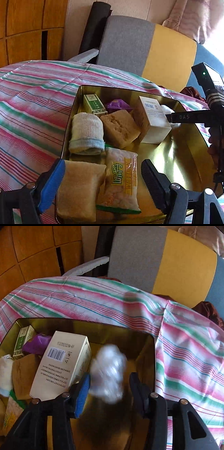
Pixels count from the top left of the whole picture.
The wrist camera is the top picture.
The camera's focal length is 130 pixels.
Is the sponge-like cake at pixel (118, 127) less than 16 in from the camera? yep
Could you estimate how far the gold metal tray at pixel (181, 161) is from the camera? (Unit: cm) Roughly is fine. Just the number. 23
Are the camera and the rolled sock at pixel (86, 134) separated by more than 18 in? nope
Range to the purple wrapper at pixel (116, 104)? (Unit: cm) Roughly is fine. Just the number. 27
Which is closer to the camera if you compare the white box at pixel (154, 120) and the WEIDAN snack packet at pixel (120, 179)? WEIDAN snack packet
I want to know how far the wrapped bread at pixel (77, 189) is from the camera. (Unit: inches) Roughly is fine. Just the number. 4
